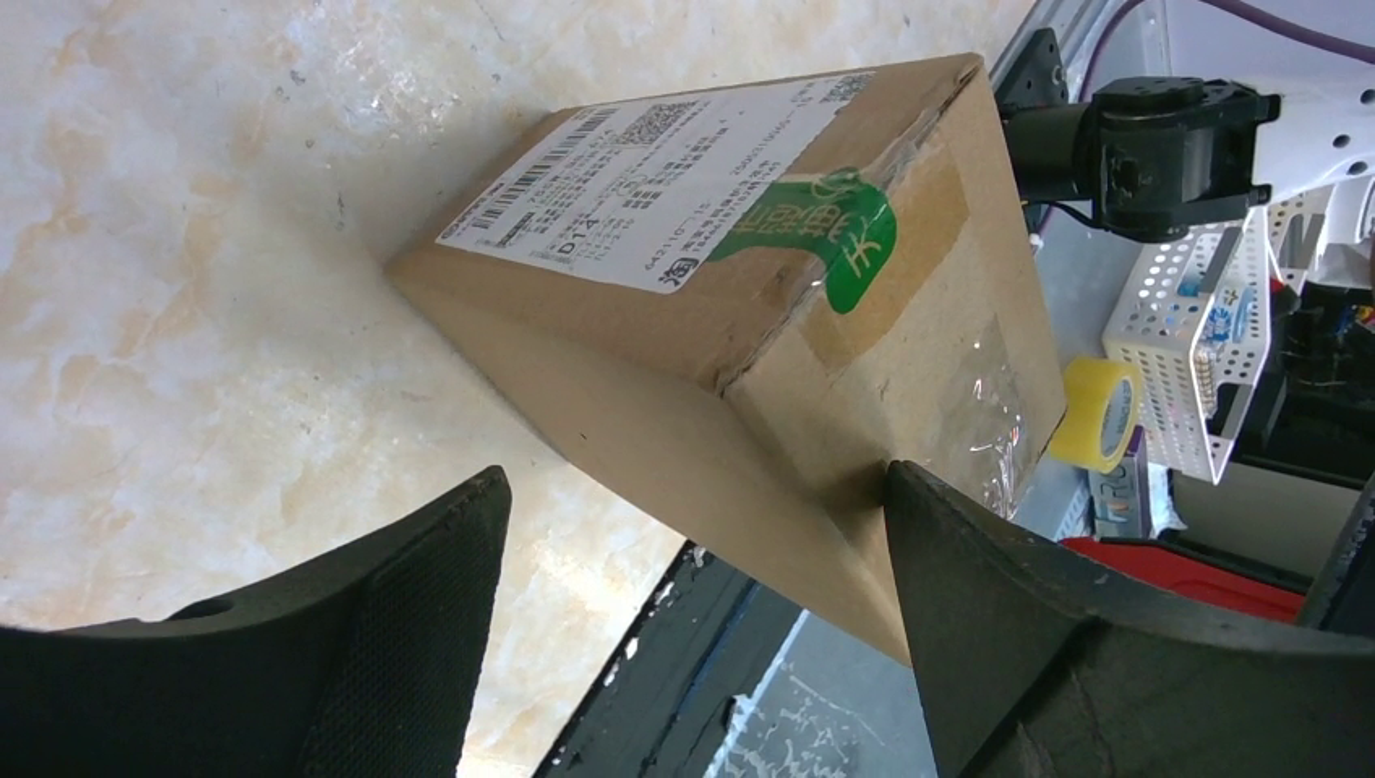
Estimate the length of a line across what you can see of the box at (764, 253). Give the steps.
True size ≈ 19.7 cm
Opposite edges: (558, 112), (1045, 445)
Size in the image = sqrt((1045 - 558)^2 + (445 - 112)^2) = 590 px
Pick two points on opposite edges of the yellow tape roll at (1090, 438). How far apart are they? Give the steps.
True size ≈ 10.2 cm
Opposite edges: (1085, 467), (1107, 361)
Size in the image = sqrt((1107 - 1085)^2 + (467 - 361)^2) = 108 px
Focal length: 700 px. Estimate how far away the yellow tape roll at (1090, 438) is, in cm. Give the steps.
Distance from the camera = focal length * true size / size in the image = 700 * 10.2 / 108 = 66.1 cm
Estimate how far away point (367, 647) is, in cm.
8.2
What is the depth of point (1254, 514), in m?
3.992
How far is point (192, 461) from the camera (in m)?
0.217
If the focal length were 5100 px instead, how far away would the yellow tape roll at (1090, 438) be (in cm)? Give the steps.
Distance from the camera = focal length * true size / size in the image = 5100 * 10.2 / 108 = 481.7 cm
